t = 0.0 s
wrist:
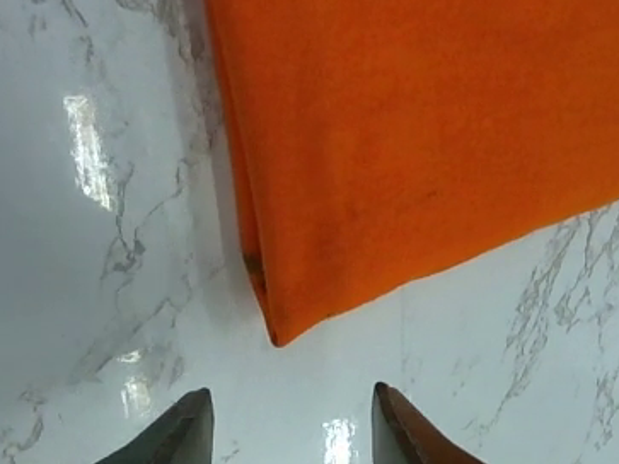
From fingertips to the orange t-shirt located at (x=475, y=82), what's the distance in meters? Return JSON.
{"result_m": 0.097}
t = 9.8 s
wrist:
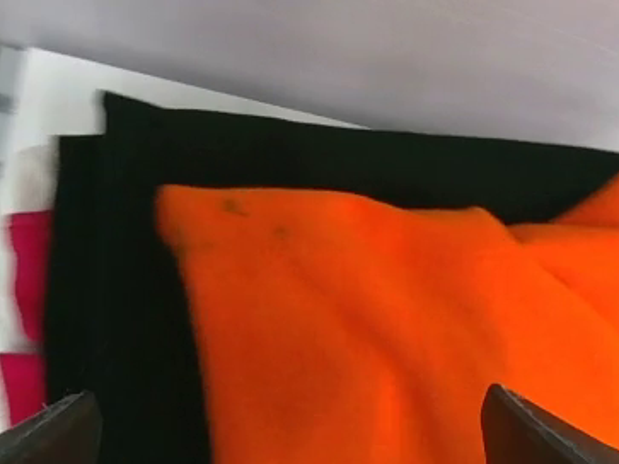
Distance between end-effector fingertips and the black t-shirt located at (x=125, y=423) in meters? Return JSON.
{"result_m": 0.074}
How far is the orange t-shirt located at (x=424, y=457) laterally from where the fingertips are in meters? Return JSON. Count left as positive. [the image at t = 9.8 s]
{"left_m": -0.040}
